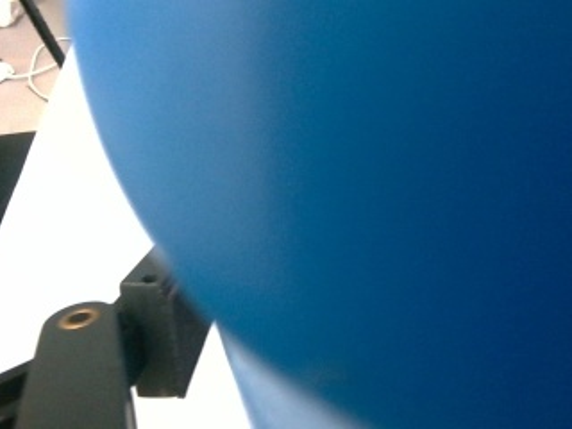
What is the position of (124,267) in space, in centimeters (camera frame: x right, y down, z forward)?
(-7.9, 2.6, 19.5)

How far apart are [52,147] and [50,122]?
0.027 metres

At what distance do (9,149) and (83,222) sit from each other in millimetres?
227

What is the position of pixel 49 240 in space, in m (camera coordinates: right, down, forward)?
(-0.122, 0.013, 0.206)

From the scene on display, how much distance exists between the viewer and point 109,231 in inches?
8.23

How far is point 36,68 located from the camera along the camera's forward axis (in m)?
1.533

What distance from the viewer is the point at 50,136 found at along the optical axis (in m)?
0.259

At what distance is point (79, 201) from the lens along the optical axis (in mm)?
223

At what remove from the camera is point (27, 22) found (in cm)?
178.7

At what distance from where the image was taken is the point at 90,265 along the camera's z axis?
0.196m

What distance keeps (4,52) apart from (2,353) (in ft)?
6.225

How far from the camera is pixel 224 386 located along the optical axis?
0.520 ft

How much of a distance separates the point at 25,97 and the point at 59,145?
144.2 centimetres

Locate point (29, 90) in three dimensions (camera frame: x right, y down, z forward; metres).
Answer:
(-0.919, -0.447, 1.439)

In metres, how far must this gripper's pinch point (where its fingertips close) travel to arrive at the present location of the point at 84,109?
0.239

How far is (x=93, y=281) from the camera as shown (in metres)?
0.190

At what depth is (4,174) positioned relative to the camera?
35.5 centimetres

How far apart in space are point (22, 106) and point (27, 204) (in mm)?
1433

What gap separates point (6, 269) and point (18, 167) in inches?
8.20
